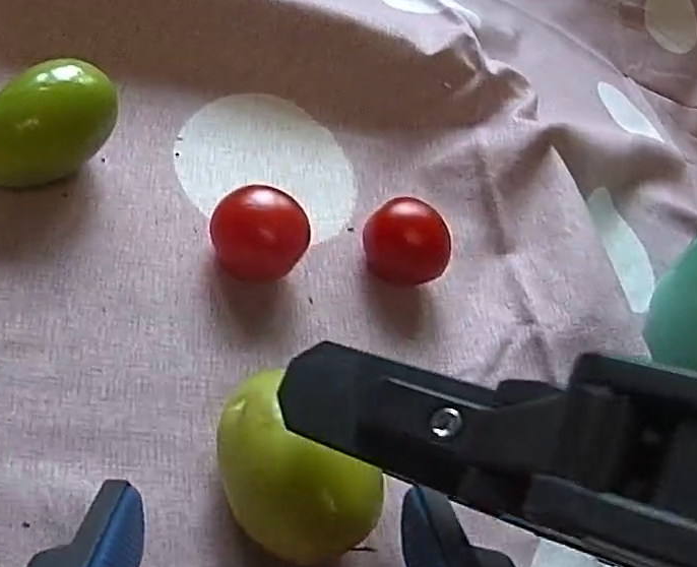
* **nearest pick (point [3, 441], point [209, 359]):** point [3, 441]
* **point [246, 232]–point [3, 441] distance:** 0.083 m
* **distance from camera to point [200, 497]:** 0.138 m
